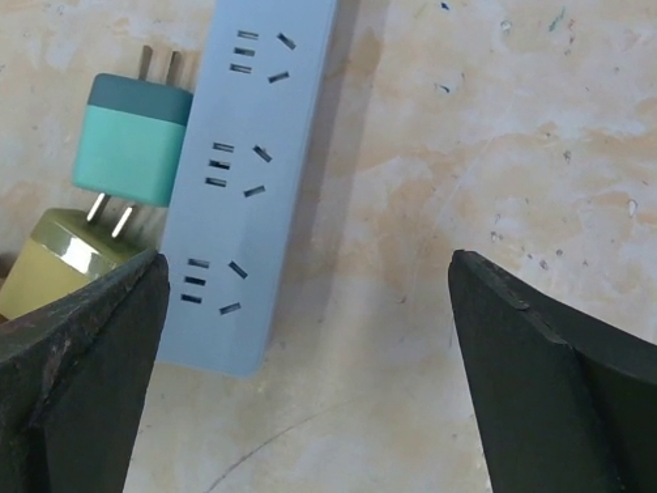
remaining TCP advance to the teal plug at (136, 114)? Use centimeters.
Depth-wise, along the approach, the teal plug at (136, 114) lies in front of the fingers by 7.7 cm.
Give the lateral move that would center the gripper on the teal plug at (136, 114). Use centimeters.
The left/right gap between the gripper fingers and the teal plug at (136, 114) measures 6.8 cm left.
